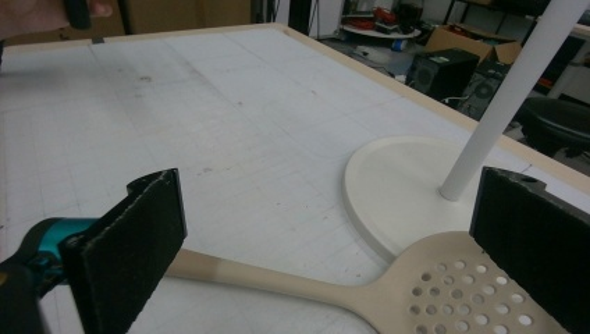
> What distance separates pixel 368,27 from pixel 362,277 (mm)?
Close to 2999 mm.
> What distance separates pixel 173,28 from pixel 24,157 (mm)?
Close to 1778 mm.
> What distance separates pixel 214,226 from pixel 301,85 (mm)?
Close to 303 mm.
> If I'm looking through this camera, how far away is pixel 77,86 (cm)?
Pixel 77,86 sits about 41.3 cm away.
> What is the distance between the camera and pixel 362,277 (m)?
About 0.226 m from the camera.
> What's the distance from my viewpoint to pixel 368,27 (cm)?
Its depth is about 280.9 cm.
